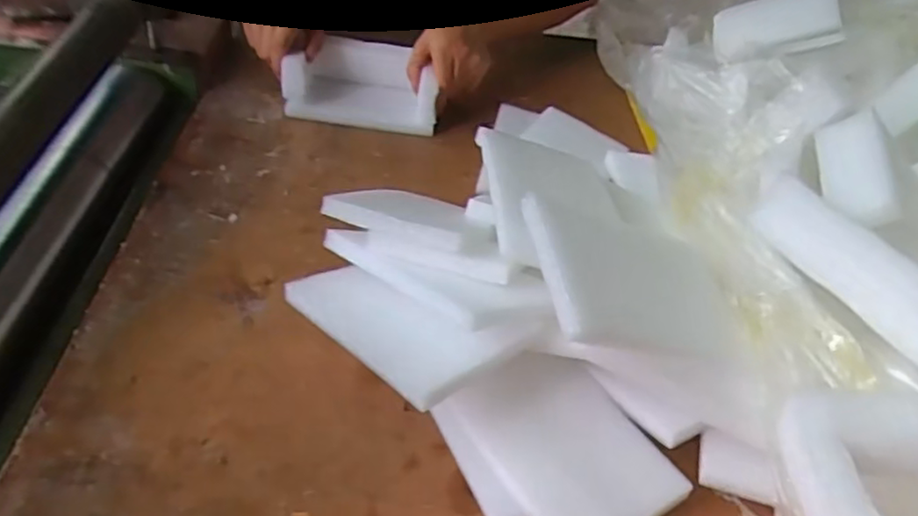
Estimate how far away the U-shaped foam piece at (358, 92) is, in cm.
81.3
